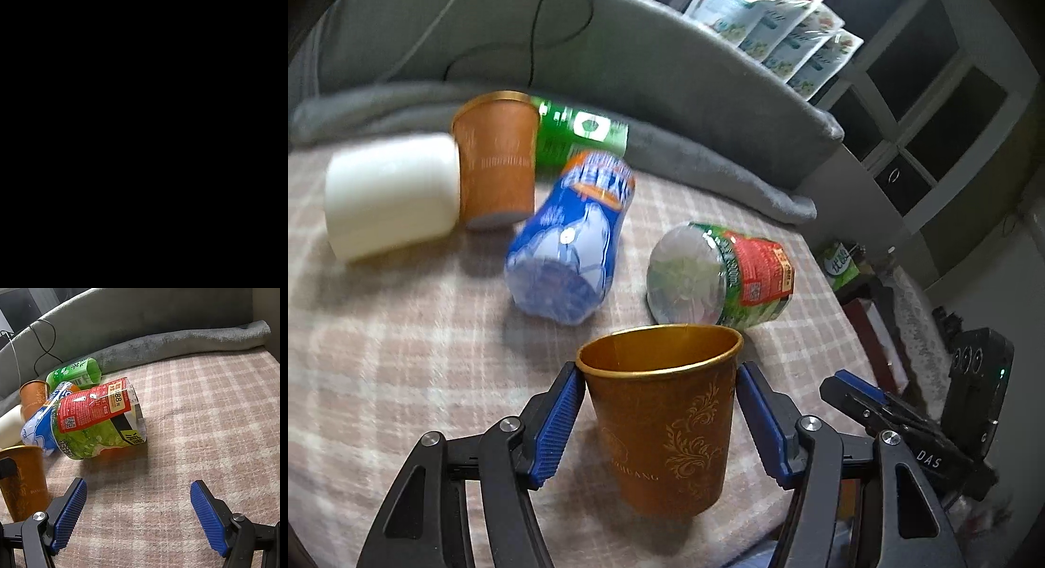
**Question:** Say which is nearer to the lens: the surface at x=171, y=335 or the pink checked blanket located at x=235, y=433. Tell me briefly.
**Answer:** Should be the pink checked blanket located at x=235, y=433.

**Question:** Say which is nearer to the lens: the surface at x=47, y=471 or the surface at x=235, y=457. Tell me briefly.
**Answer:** Should be the surface at x=235, y=457.

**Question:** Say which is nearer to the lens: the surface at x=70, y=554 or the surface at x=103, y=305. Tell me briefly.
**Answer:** Should be the surface at x=70, y=554.

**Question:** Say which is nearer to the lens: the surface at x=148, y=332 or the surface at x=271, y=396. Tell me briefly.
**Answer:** Should be the surface at x=271, y=396.

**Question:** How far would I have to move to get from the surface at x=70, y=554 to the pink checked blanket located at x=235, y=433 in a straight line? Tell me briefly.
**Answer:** 233 millimeters

